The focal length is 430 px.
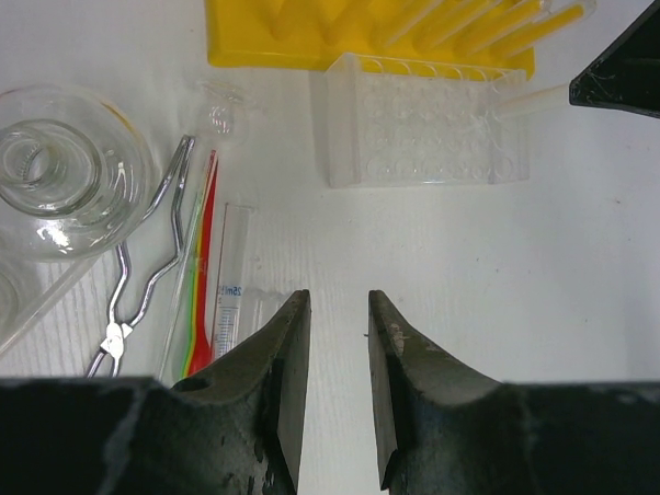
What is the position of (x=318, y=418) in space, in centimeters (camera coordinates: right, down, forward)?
(-0.7, 11.2, 28.1)

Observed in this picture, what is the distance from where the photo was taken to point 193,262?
0.816 ft

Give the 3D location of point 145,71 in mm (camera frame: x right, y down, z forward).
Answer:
(-102, -98, 238)

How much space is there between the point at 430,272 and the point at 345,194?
0.276 feet

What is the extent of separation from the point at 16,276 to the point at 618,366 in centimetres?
45.8

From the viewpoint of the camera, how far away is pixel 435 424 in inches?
1.82

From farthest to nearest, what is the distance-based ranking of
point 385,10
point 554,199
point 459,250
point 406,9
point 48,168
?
point 554,199 > point 459,250 > point 385,10 > point 406,9 > point 48,168

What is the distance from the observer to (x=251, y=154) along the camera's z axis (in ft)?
0.851

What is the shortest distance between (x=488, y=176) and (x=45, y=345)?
0.302m

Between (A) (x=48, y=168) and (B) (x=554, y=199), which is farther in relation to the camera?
(B) (x=554, y=199)

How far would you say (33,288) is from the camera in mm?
225

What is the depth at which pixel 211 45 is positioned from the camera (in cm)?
24.5

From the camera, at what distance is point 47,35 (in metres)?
0.222

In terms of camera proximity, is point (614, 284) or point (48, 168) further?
point (614, 284)

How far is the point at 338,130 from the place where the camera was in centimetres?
27.6

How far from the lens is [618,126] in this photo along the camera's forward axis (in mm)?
363

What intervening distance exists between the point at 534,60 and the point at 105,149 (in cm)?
29.8

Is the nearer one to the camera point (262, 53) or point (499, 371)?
point (262, 53)

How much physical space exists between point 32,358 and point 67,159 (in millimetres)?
121

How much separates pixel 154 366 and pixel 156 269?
5.5cm

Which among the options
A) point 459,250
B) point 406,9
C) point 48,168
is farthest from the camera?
point 459,250

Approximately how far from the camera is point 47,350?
9.00 inches

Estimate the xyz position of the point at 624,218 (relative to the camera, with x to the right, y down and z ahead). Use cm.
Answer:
(26.3, -2.6, 37.0)
